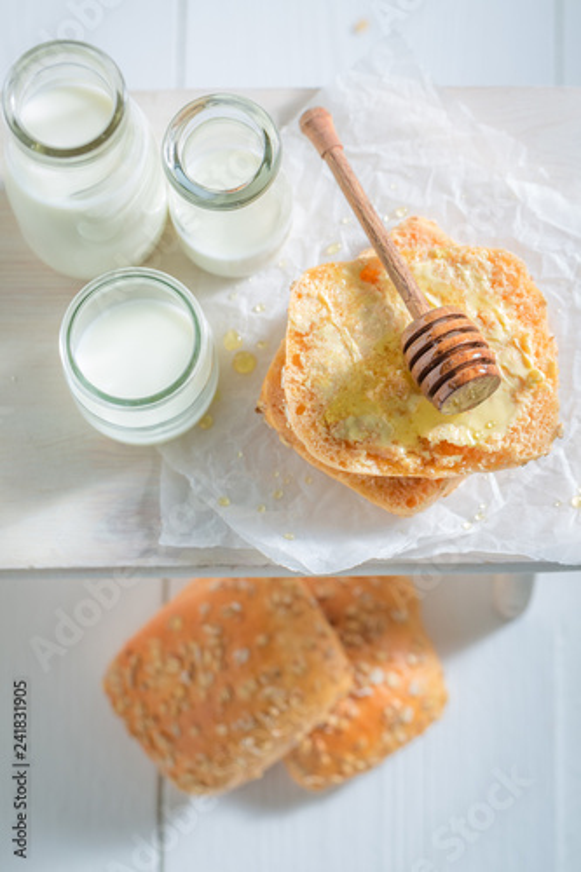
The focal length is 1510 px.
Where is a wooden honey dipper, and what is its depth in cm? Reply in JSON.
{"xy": [430, 330], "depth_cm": 68.4}
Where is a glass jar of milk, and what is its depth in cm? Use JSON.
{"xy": [227, 183], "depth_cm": 73.2}
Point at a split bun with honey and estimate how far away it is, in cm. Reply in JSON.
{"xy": [377, 386], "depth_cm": 70.6}
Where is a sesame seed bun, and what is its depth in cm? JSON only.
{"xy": [227, 679], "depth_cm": 81.7}
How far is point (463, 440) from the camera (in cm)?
70.1
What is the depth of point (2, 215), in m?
0.781
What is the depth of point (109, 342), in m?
0.726
